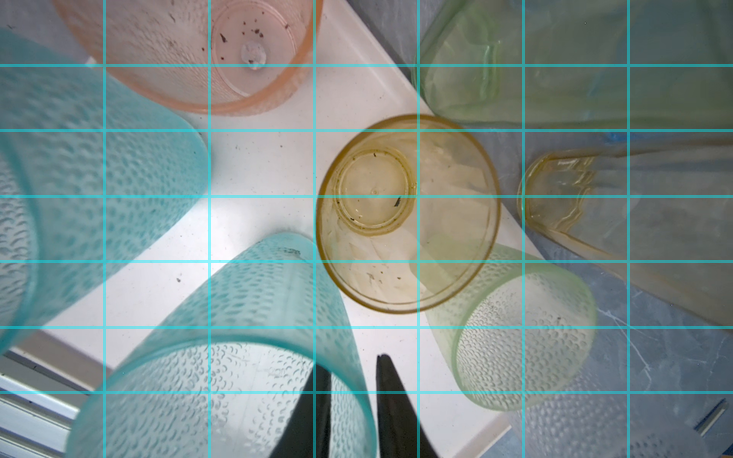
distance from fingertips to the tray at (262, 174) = 117 mm
